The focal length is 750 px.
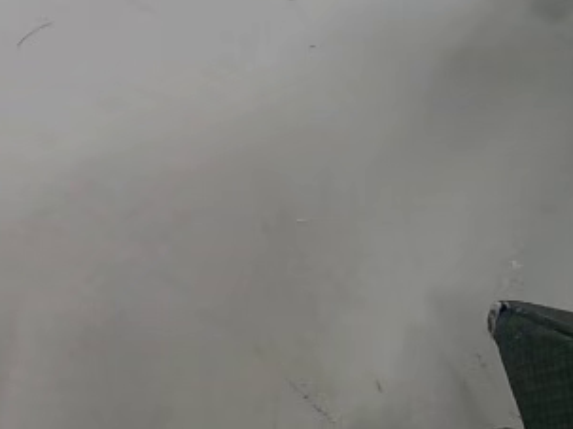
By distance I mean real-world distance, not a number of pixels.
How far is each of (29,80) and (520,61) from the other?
116 mm

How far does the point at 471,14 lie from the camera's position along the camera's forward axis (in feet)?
0.630

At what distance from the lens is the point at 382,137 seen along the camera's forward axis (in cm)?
15.9

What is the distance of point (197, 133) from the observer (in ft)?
0.541

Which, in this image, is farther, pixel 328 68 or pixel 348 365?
pixel 328 68

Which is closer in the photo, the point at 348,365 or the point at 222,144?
the point at 348,365

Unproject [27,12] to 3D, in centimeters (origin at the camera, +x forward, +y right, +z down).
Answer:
(20.2, -7.1, -5.6)

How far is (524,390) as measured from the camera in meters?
0.097

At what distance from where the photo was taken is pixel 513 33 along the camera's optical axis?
0.185m

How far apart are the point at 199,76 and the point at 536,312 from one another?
10.8cm

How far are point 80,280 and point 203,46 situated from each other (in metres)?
0.078

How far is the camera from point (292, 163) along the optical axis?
6.17 inches

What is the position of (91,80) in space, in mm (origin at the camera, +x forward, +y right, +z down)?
(180, -48, -33)

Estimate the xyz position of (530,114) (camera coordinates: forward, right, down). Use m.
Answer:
(0.163, 0.050, -0.020)

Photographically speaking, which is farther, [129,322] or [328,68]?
[328,68]

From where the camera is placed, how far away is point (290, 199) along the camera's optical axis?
0.149 metres

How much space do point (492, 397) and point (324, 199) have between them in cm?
5.1

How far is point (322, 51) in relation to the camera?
18.3cm

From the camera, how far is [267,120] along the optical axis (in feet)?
0.546

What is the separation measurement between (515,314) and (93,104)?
112 mm
